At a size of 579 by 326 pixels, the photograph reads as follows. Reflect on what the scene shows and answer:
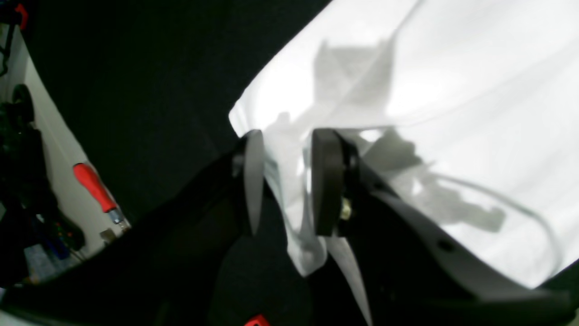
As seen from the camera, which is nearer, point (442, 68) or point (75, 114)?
point (442, 68)

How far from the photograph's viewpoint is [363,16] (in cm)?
13.2

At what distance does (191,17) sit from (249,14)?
0.061 m

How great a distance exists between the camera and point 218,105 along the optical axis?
0.687 feet

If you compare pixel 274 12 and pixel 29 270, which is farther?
pixel 29 270

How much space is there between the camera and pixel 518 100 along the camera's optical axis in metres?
0.113

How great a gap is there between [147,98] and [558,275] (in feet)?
1.106

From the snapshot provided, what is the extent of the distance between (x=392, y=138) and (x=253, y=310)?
0.801 ft

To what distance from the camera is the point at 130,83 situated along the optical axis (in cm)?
25.8

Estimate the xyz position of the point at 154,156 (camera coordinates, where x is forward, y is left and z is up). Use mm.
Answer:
(270, 154, 10)

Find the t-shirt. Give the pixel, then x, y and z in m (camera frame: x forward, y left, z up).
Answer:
(407, 90), at (0.134, -0.062, 0.041)

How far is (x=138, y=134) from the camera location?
27.2cm

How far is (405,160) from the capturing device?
5.40 inches

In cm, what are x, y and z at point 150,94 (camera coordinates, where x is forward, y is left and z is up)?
(24.8, 14.6, 7.2)

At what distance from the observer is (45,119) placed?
371 mm

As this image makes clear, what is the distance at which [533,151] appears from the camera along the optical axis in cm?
11.4

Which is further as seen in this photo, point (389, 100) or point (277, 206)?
point (277, 206)

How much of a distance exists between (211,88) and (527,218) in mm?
227
